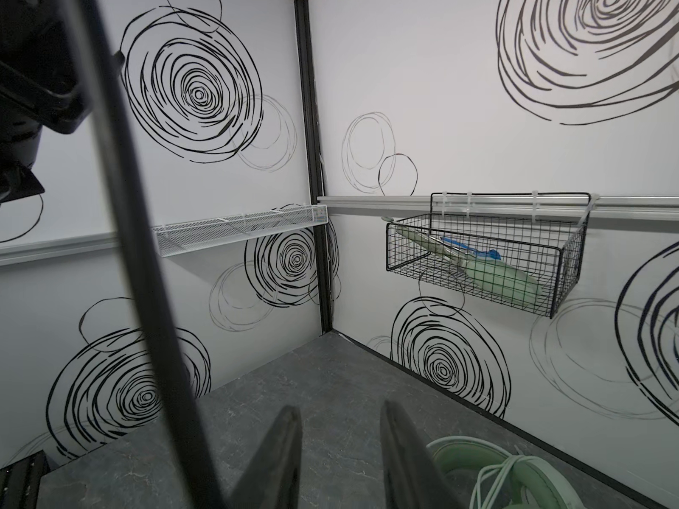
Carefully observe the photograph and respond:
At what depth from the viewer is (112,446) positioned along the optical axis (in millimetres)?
581

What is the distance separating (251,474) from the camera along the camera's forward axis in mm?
64

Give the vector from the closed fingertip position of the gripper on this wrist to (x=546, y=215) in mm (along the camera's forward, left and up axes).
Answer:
(362, -335, 109)

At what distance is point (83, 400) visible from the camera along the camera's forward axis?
610 millimetres

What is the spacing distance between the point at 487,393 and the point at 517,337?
0.492 feet

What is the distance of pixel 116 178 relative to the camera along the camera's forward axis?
0.06 metres

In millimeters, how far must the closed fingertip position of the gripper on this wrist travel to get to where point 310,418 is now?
601

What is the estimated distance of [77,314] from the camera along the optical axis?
58.6 cm

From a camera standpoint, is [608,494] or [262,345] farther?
[262,345]

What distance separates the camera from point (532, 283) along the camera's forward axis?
38.5 cm

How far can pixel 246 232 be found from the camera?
0.74 m

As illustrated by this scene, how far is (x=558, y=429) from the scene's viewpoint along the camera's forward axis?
537 millimetres

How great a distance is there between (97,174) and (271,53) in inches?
20.58

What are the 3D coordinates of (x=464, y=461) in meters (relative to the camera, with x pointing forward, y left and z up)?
(0.482, -0.213, -0.329)

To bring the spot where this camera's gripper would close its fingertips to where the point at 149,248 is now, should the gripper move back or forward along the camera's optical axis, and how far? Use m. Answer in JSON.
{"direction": "back", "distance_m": 0.033}

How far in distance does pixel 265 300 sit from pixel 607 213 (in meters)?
0.79

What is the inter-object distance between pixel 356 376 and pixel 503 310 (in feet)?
1.26

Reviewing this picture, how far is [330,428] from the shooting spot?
591 mm

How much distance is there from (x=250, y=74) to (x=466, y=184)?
0.61 meters

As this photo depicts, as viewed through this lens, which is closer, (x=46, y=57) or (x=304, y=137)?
(x=46, y=57)

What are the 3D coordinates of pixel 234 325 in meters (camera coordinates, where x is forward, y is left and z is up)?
(0.812, 0.301, -0.189)

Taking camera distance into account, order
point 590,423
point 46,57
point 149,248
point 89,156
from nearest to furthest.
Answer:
point 149,248
point 46,57
point 590,423
point 89,156

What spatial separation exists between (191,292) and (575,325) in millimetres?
825

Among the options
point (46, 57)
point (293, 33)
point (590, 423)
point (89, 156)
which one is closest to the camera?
point (46, 57)

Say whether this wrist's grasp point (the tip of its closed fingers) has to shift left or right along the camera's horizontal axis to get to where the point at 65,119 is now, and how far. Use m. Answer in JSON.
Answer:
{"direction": "left", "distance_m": 0.134}

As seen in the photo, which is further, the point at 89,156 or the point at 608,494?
the point at 89,156

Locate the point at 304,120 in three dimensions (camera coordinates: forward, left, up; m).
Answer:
(0.879, 0.109, 0.388)
